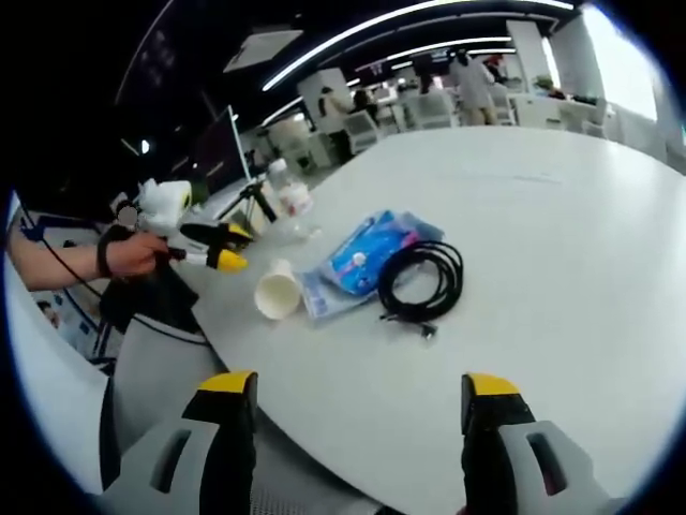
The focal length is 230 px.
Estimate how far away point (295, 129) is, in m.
3.83
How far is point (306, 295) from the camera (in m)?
0.30
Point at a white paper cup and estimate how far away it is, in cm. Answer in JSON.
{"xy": [277, 292], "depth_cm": 30.8}
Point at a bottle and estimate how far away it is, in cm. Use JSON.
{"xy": [294, 195], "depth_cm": 41.2}
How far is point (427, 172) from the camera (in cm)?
52.5
